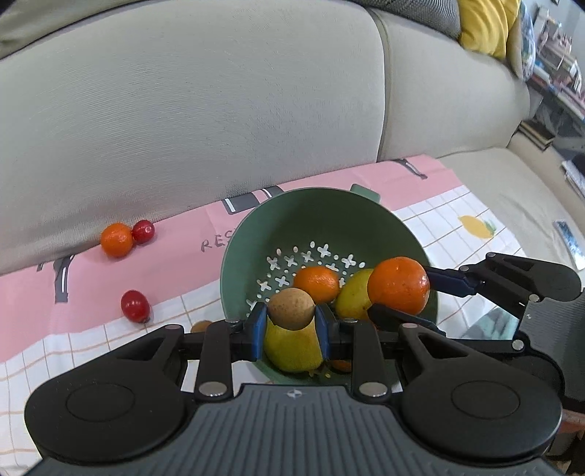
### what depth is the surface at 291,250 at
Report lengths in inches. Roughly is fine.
Roughly 12 in.

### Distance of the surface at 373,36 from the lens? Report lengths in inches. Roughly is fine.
I'd estimate 14 in.

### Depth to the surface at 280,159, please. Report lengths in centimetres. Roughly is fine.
That's 38 cm.

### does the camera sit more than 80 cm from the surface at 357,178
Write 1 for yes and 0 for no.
0

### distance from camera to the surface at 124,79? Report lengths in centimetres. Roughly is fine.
The depth is 22 cm.

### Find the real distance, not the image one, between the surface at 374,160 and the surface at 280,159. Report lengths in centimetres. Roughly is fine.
I get 20 cm.

